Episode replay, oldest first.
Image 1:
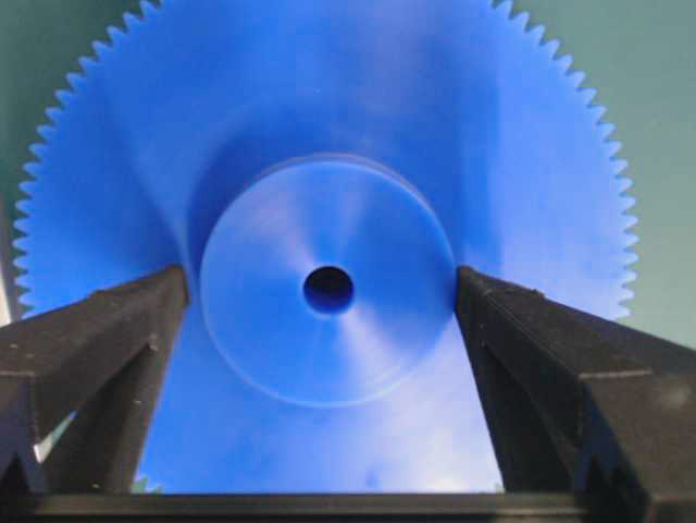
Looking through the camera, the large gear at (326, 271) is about 7.0 inches away.
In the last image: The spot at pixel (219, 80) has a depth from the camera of 6.4 inches.
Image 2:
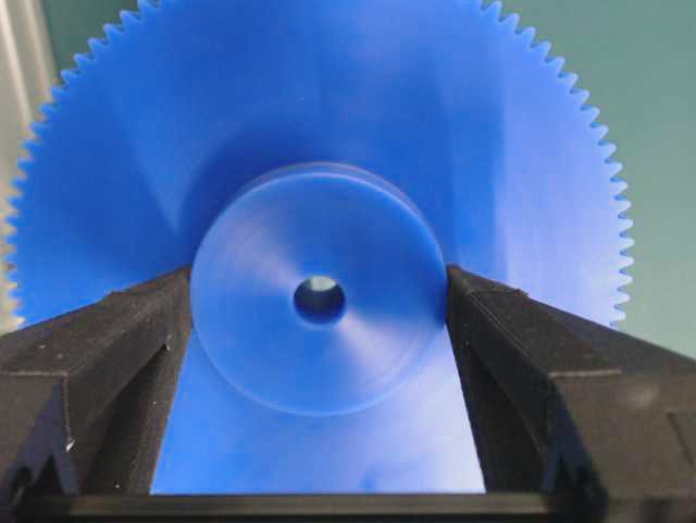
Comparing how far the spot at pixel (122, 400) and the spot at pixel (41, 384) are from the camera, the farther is the spot at pixel (122, 400).
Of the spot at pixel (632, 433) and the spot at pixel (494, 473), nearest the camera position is the spot at pixel (632, 433).
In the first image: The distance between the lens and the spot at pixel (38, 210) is 6.8 inches.
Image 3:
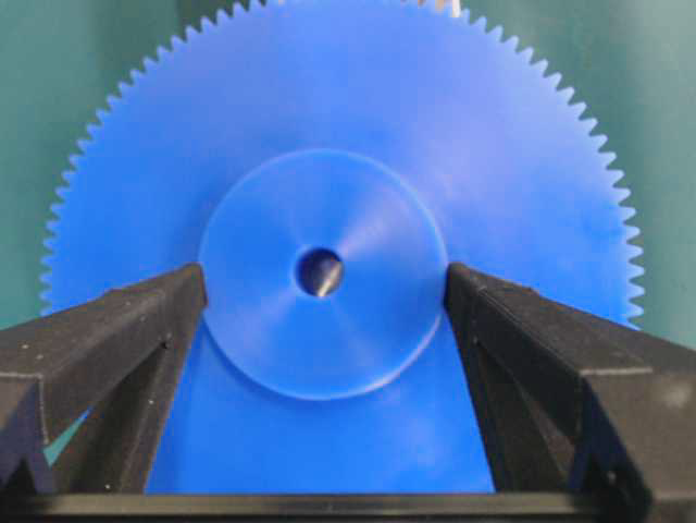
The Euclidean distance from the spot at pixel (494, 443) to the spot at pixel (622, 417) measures 2.0 inches.
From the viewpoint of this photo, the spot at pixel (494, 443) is 5.4 inches away.
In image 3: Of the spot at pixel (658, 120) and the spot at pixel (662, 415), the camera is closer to the spot at pixel (662, 415).
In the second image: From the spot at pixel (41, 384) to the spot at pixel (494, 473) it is 3.1 inches.
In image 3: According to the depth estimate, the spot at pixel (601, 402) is 3.6 inches from the camera.
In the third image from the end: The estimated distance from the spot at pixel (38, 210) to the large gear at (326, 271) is 2.9 inches.
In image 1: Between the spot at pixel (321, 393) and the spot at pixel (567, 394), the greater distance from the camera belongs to the spot at pixel (321, 393).
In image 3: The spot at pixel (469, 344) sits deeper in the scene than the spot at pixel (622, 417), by 2.7 inches.
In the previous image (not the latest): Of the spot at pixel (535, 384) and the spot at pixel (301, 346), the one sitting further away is the spot at pixel (301, 346).
